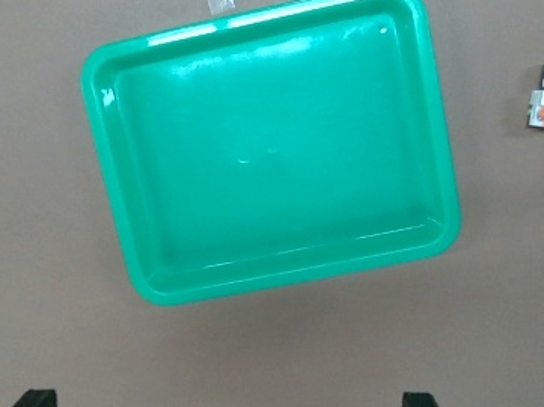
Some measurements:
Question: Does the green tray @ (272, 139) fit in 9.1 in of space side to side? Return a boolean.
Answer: false

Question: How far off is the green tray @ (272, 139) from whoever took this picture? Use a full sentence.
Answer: In this image, the depth of the green tray @ (272, 139) is roughly 57.6 cm.

